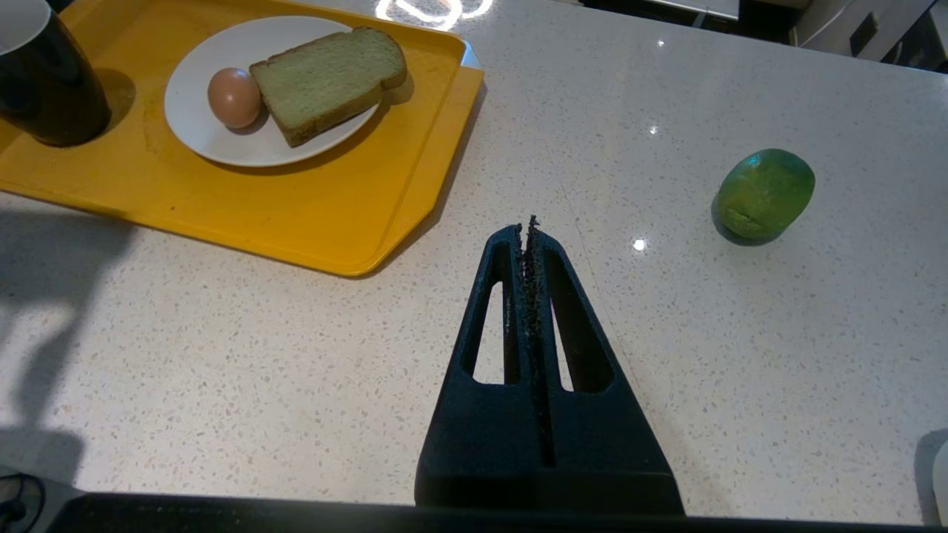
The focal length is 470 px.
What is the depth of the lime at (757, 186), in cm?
33.3
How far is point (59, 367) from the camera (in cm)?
31.9
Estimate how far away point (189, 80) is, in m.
0.434
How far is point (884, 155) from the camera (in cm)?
44.1
